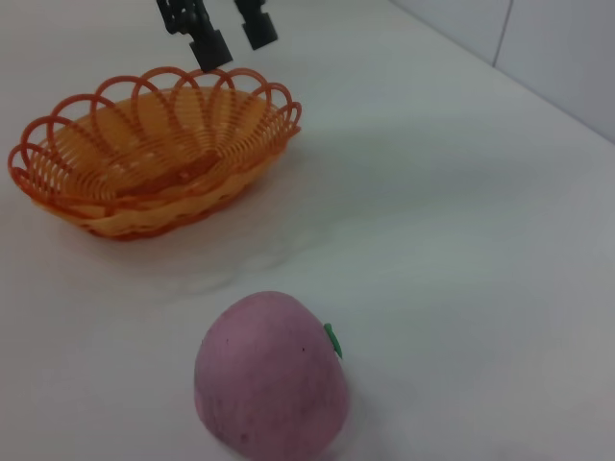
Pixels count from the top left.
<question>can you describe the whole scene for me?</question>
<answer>an orange woven-style basket with a looped rim sits on a plain whitish surface, with dark gripper fingers reaching in above it from the top of the view. a pink, rounded, fruit-like object with a bit of green on its side lies in the foreground. there's a pale upright surface in the top right corner.</answer>
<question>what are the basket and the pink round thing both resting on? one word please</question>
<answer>table</answer>
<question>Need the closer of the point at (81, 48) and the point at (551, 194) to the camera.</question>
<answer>The point at (551, 194).</answer>
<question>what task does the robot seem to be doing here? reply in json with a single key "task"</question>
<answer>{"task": "moving the pink fruit-like object into the basket"}</answer>
